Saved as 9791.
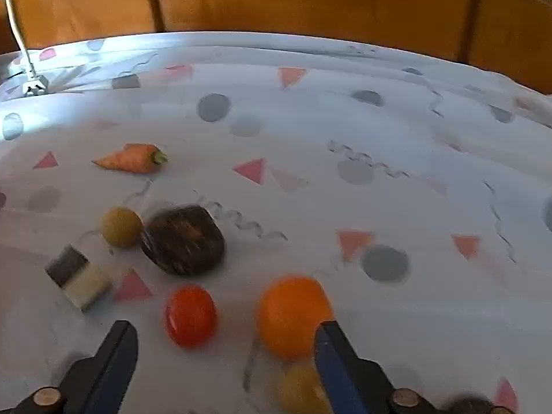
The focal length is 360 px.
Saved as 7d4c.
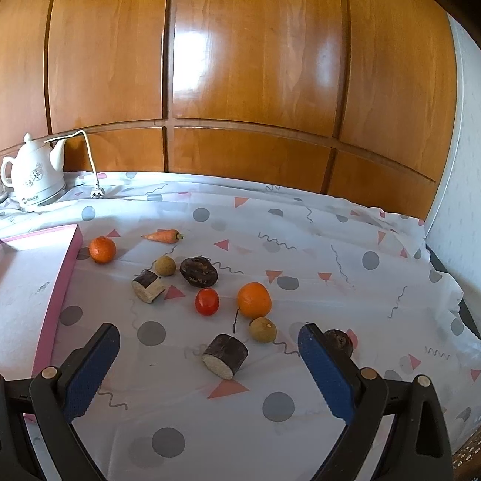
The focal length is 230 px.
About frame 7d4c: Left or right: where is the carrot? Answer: Left.
